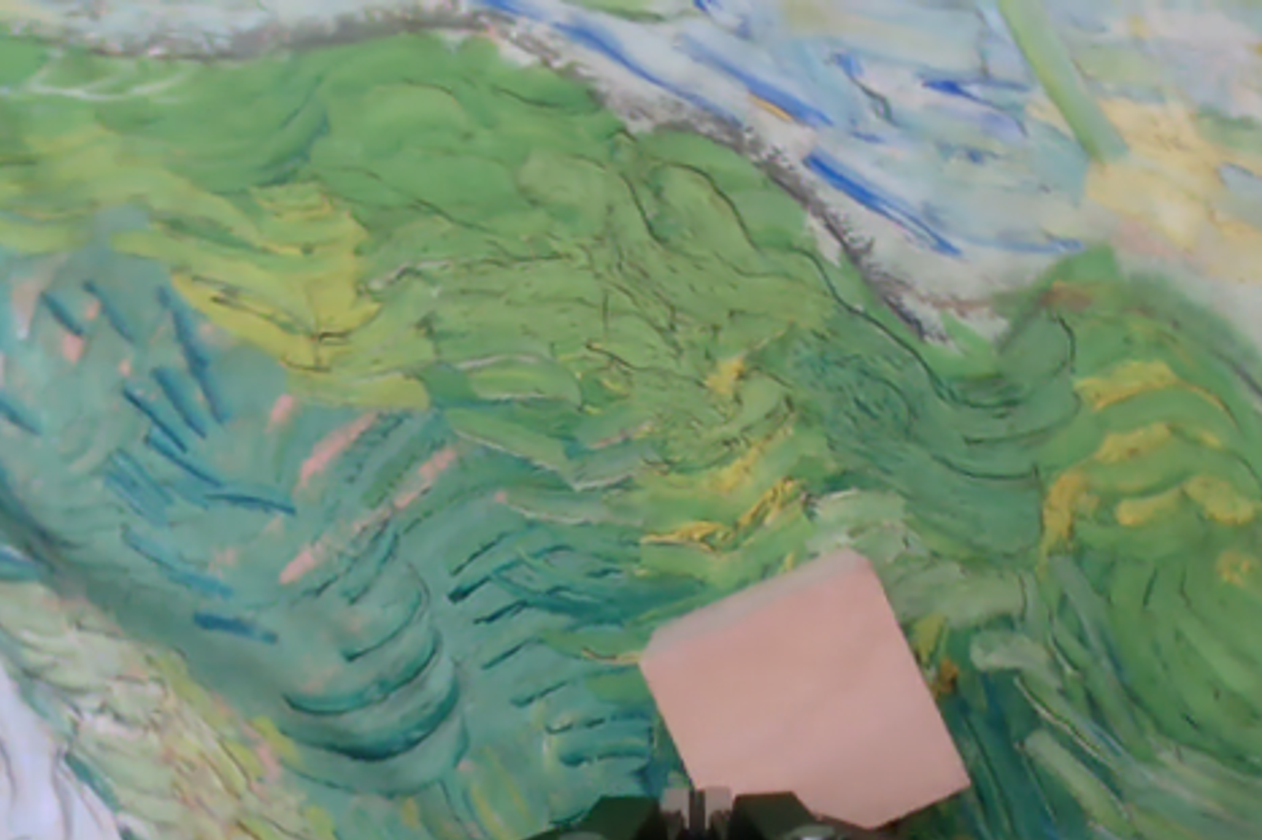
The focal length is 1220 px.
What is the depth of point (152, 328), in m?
0.35
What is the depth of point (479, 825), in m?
0.34
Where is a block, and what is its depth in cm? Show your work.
Location: (793, 692)
Edges: (687, 764), (913, 662)
Apparent size = √((913 - 687)² + (764 - 662)²) = 248 px
Physical size ≈ 5.9 cm
Distance from the camera = focal length × physical size / apparent size = 1220 × 5.9 / 248 = 29.0 cm
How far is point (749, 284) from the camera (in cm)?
34.7
